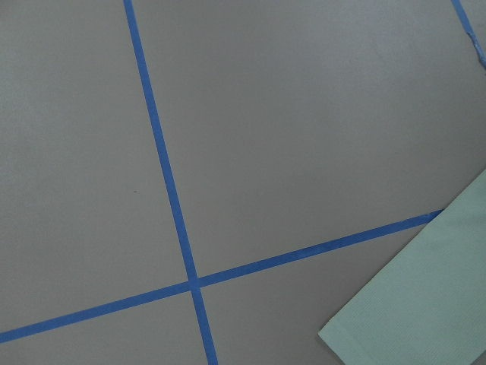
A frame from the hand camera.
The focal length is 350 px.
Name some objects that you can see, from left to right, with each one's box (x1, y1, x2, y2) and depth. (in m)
blue tape: [0, 282, 190, 343]; 0.367 m
blue tape: [124, 0, 218, 365]; 0.373 m
blue tape: [200, 210, 442, 287]; 0.374 m
light green cloth: [319, 171, 486, 365]; 0.369 m
blue tape: [451, 0, 486, 69]; 0.438 m

